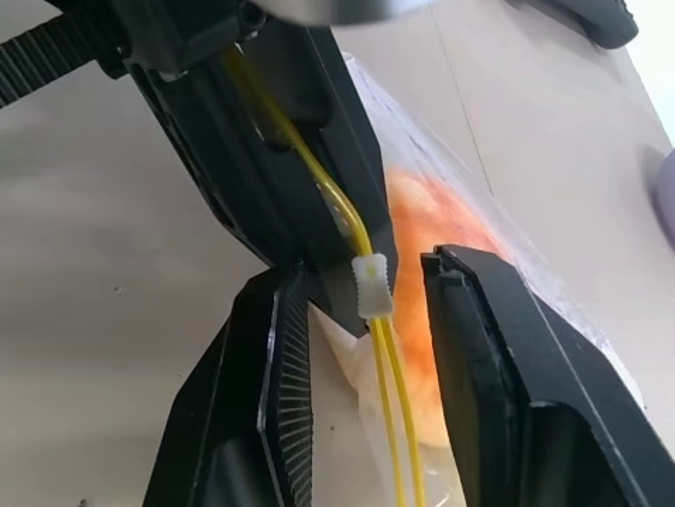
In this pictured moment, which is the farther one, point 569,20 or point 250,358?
point 569,20

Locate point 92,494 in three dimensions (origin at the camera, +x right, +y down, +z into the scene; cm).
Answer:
(-4.6, 4.6, 10.6)

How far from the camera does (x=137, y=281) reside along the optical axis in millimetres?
124

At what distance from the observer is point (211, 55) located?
0.267 ft

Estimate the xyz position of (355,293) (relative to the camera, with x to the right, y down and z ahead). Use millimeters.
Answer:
(4, 8, 116)

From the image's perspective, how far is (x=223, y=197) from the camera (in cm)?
9.9

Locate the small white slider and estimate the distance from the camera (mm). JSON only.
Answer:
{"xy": [370, 284], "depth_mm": 105}

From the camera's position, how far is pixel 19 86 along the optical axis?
8.6 cm

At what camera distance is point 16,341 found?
0.10 m

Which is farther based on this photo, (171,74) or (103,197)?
(103,197)

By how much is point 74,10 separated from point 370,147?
55 mm

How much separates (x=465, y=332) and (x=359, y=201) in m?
0.04

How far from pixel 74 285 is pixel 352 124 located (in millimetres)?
67

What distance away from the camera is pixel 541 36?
0.40 m

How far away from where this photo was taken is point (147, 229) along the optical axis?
129mm

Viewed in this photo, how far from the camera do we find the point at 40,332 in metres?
0.11

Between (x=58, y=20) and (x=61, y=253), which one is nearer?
(x=58, y=20)

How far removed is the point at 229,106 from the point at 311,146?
0.02 m
